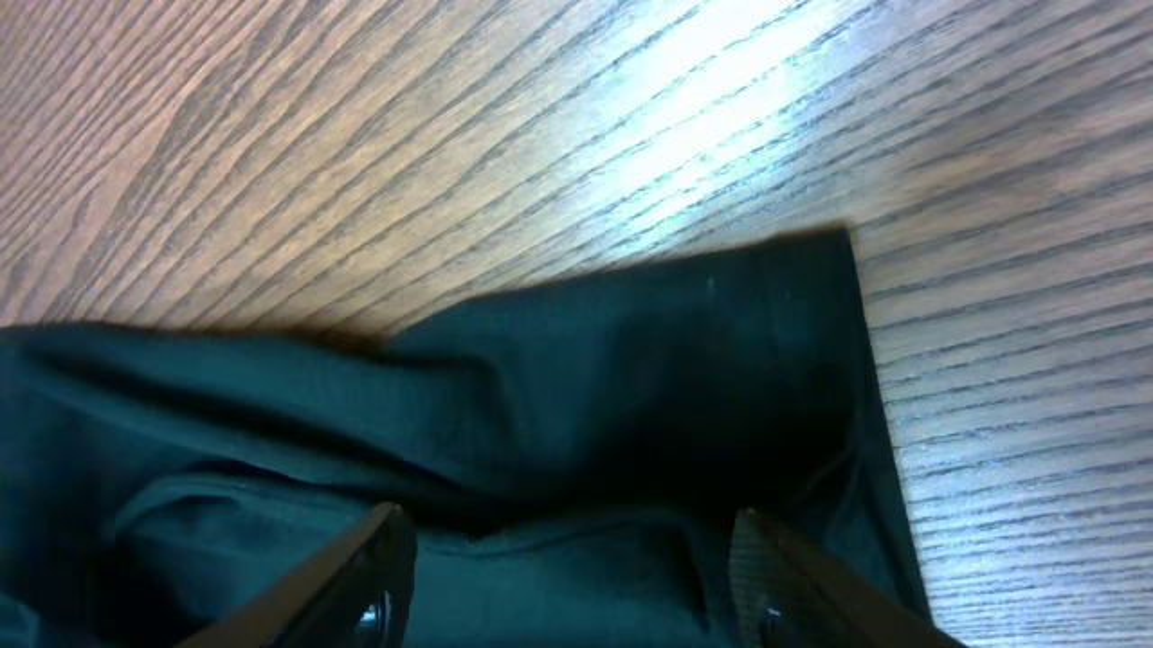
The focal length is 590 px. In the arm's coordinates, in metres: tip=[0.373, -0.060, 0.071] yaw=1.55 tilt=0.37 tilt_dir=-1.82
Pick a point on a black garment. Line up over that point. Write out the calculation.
Black garment: at (609, 405)
Spot straight below the gripper: (669, 359)
Gap right in the image ≈ -0.017 m
Gap up in the image ≈ -0.017 m
Image right, in the arm's axes = (cos(yaw), sin(yaw)) = (cos(1.55), sin(1.55)) = (0.021, 1.000)
Image up, in the arm's axes = (-sin(yaw), cos(yaw)) = (-1.000, 0.021)
Move = gap right × image right + gap up × image up = -0.017 × (0.021, 1.000) + (-0.017) × (-1.000, 0.021) = (0.017, -0.017) m
New position = tip + move = (0.373, -0.060) + (0.017, -0.017) = (0.390, -0.077) m
Length of the move = √(0.017² + (-0.017)²) = 0.024 m
Lined up before moving (within 0.02 m)? 0.024 ≥ 0.02, so no
